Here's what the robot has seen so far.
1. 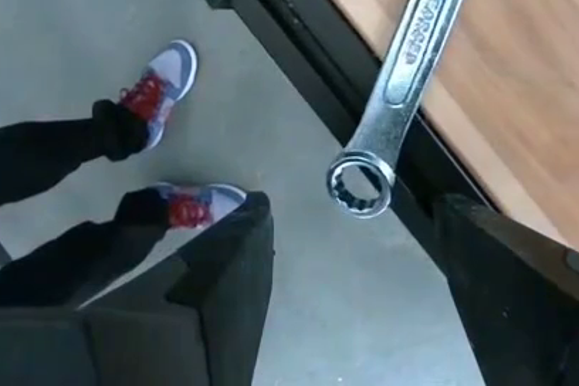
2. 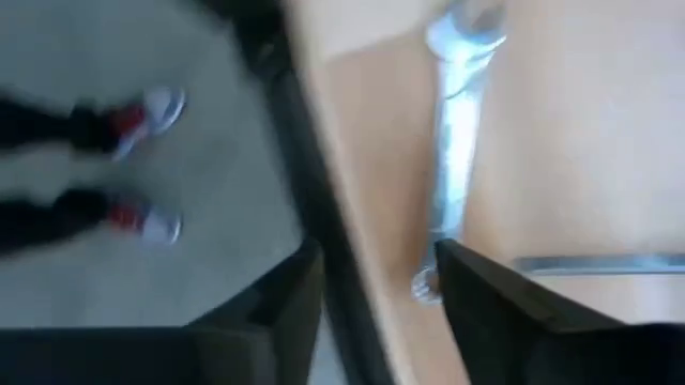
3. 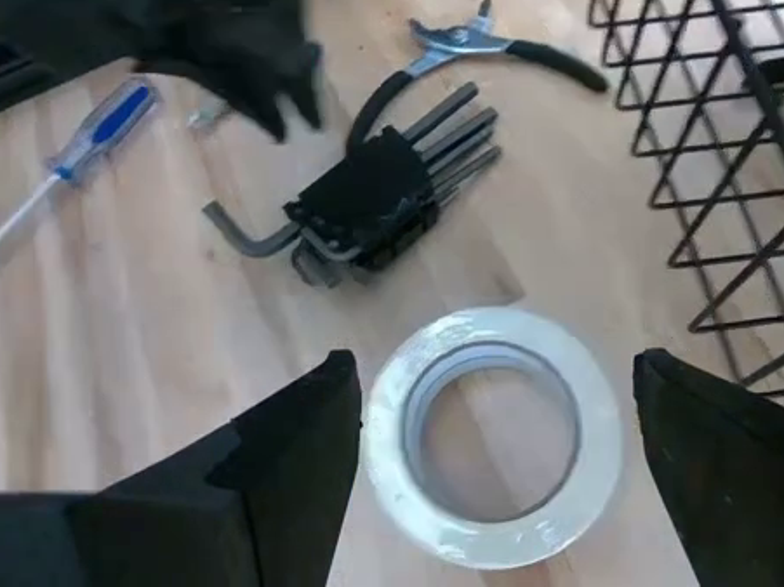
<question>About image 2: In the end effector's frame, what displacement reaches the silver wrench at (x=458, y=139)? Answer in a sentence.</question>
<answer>Seen from the gripper's frame, the fingertips reach the silver wrench at (x=458, y=139) by moving 3.0 centimeters to the right, 2.9 centimeters up and 3.2 centimeters forward.</answer>
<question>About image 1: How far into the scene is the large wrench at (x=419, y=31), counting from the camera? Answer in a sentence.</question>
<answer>The large wrench at (x=419, y=31) is at a depth of 9.4 centimeters.</answer>
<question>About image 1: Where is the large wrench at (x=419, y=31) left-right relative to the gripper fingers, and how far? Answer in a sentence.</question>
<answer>The side offset from the fingertips to the large wrench at (x=419, y=31) works out to 1.1 centimeters to the right.</answer>
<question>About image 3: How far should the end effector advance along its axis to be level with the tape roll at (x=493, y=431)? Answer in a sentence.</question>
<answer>The approach-axis offset between the TCP and the tape roll at (x=493, y=431) is 14.5 centimeters.</answer>
